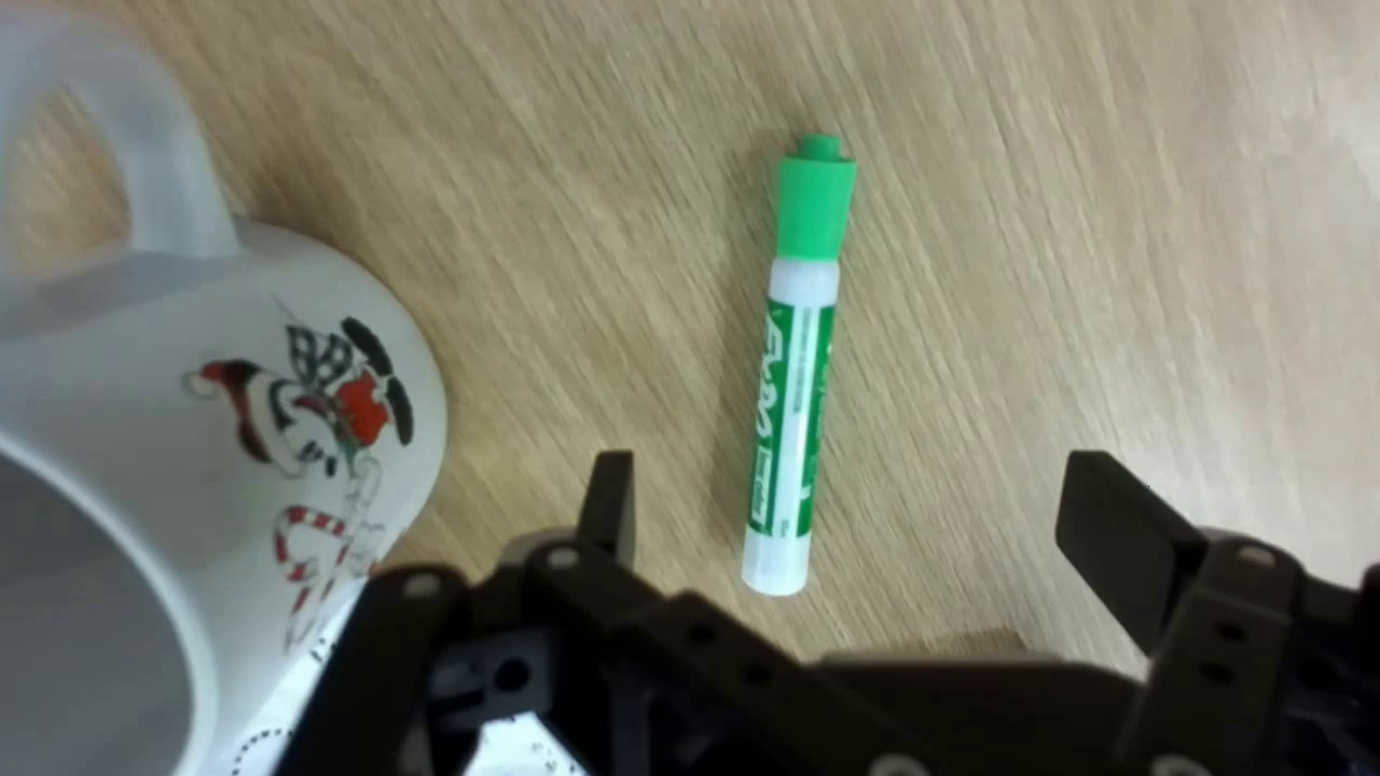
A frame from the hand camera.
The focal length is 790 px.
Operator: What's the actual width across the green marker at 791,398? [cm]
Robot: 1.6
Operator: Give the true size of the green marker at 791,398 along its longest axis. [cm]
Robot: 11.4
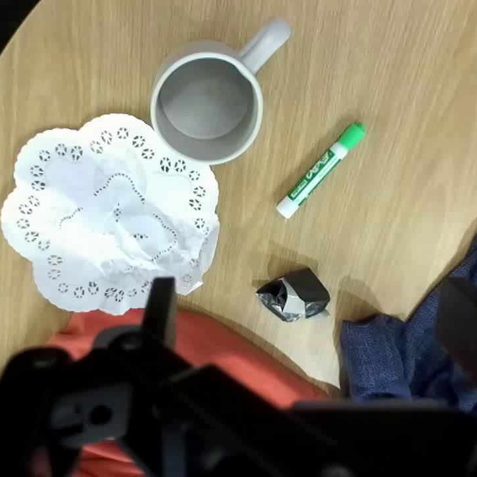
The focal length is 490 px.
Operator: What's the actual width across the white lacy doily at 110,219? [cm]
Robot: 23.5
